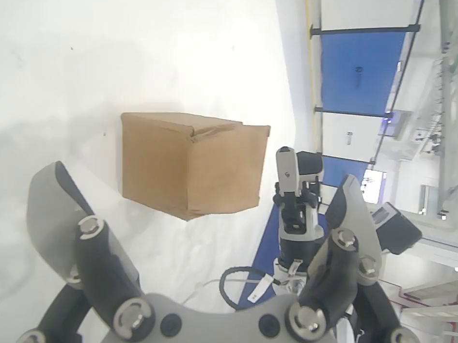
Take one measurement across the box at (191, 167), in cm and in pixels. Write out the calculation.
Real size: about 13.0 cm
Edge pixels: (122, 157), (261, 178)
Size in pixels = sqrt((261 - 122)^2 + (178 - 157)^2) = 141 px
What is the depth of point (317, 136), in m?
4.623
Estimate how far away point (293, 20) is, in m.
2.419
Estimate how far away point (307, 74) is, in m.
3.316
